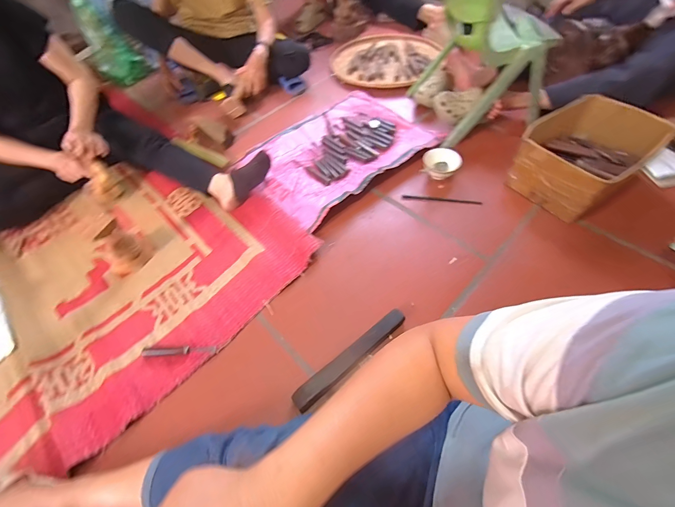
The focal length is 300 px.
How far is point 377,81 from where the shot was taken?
1.288 meters

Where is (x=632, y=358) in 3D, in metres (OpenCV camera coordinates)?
(0.148, 0.053, 0.153)

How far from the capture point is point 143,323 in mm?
780

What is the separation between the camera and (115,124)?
104.3 cm

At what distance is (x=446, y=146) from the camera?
3.261ft

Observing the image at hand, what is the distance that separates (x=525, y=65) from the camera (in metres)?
0.860

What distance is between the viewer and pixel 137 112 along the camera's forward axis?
4.258ft

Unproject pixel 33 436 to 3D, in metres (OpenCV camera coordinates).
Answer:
(-0.651, 0.392, 0.651)

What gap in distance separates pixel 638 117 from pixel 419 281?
0.734 meters

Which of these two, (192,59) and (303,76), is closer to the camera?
(192,59)

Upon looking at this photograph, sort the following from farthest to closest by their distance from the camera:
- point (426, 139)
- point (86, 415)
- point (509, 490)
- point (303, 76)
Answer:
point (303, 76) → point (426, 139) → point (86, 415) → point (509, 490)

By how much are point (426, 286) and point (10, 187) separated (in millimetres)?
1315

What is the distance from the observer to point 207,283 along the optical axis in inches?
32.56

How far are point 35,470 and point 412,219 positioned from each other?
3.343 feet

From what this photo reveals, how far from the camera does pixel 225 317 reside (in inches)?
30.20

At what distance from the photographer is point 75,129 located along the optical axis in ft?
2.966

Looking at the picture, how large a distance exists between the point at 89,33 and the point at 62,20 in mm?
187

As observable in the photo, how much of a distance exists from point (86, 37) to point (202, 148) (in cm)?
78.2

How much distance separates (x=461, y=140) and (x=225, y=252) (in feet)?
2.759

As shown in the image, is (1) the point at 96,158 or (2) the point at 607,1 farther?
(2) the point at 607,1

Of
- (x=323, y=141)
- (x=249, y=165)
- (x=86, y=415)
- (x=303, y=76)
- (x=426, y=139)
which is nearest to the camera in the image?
(x=86, y=415)

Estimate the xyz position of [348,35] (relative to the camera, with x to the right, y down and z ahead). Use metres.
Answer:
(0.053, -1.101, 1.533)

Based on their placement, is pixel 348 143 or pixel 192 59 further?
pixel 192 59
